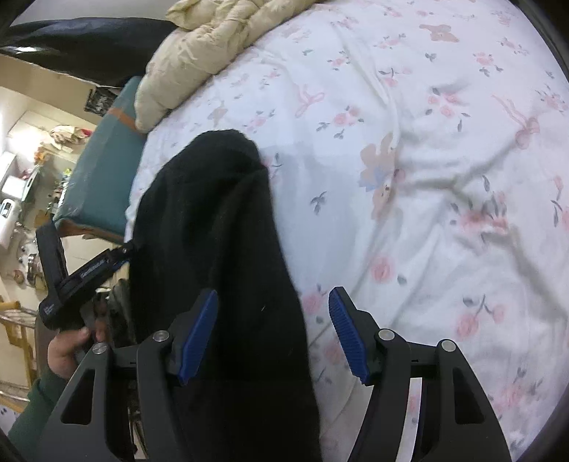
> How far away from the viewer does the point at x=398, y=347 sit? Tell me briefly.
Looks like 65 mm.
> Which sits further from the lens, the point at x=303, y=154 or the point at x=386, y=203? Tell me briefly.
The more distant is the point at x=303, y=154.
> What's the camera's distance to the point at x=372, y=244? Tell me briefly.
It's 162 mm away.
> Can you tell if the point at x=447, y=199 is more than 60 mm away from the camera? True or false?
True
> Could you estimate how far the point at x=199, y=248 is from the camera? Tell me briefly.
Around 196 mm.
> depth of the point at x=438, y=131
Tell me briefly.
144 mm from the camera.
